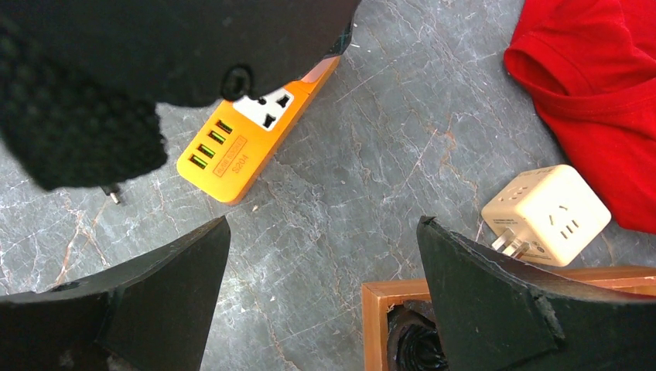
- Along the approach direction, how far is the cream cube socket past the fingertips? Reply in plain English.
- 5.2 centimeters forward.
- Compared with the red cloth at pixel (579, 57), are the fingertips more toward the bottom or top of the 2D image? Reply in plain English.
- The fingertips are closer to the bottom edge than the red cloth at pixel (579, 57).
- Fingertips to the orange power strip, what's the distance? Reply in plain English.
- approx 11.7 centimeters
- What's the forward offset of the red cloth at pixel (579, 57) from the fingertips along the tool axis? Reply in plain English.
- 17.7 centimeters more.
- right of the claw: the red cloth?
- Yes
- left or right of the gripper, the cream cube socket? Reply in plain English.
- That's right.
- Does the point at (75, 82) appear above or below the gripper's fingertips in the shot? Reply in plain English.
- In the shot, the point at (75, 82) is above the gripper's fingertips.
